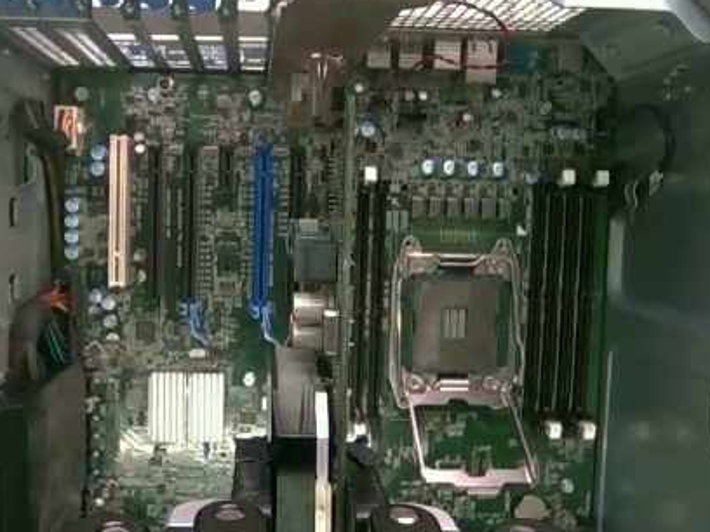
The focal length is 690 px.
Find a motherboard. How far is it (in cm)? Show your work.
Pixel: (221, 209)
Opposite edges: (74, 306), (602, 285)
Size in the image = √((602 − 74)² + (306 − 285)²) = 528 px
Actual size ≈ 31.1 cm
Depth = focal length × actual size ÷ size in the image = 690 × 31.1 ÷ 528 = 40.6 cm
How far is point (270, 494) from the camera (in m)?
0.124
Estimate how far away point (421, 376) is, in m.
0.407
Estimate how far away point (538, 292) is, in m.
0.407
